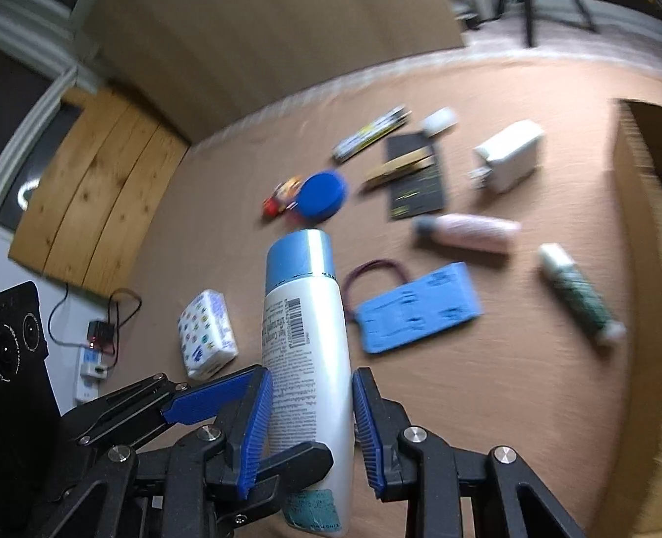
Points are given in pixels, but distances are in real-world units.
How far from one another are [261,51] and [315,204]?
11.77 inches

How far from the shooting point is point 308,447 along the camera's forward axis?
0.095 metres

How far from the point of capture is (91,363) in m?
0.407

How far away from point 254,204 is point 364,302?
0.657 ft

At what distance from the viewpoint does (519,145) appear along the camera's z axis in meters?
0.162

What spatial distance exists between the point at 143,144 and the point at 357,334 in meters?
0.610

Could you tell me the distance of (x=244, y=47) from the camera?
359mm

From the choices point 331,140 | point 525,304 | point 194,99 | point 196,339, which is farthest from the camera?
point 194,99

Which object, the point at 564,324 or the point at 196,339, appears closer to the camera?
the point at 564,324

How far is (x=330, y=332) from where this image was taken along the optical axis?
0.129 m

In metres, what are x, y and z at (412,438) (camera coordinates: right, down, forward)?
(0.023, 0.046, 0.073)

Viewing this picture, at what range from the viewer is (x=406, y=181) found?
24.1cm

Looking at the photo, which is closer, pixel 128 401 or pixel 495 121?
pixel 128 401

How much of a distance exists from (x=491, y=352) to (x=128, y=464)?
0.182 m

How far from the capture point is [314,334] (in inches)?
5.00

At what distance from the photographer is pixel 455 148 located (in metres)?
0.228

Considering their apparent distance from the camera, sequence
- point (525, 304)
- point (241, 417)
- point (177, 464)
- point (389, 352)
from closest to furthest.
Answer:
point (177, 464) → point (241, 417) → point (525, 304) → point (389, 352)

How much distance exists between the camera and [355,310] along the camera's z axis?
220 mm

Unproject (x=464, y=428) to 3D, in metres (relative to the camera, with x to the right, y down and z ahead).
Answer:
(0.080, 0.091, 0.148)

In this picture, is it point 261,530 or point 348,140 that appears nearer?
point 261,530

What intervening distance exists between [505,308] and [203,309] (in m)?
0.255

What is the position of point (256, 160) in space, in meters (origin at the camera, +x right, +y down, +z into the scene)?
(-0.097, -0.148, 0.385)

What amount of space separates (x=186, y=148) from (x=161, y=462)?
680 mm
